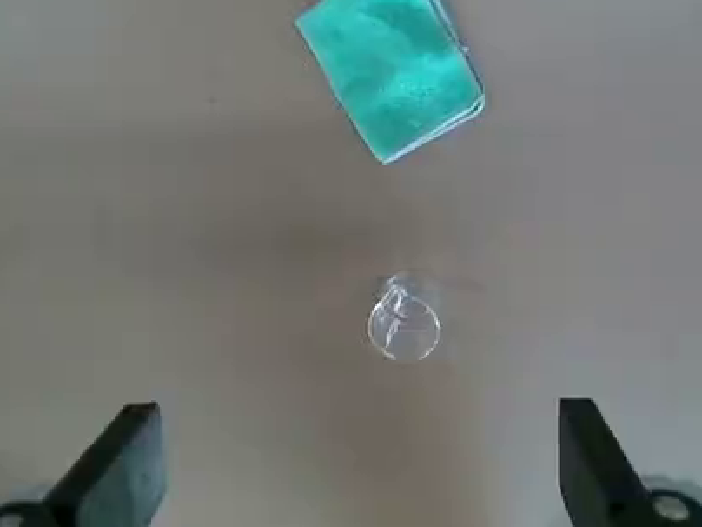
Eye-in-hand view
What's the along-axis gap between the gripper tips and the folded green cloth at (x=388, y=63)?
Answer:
0.431 m
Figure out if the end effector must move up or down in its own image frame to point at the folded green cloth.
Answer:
up
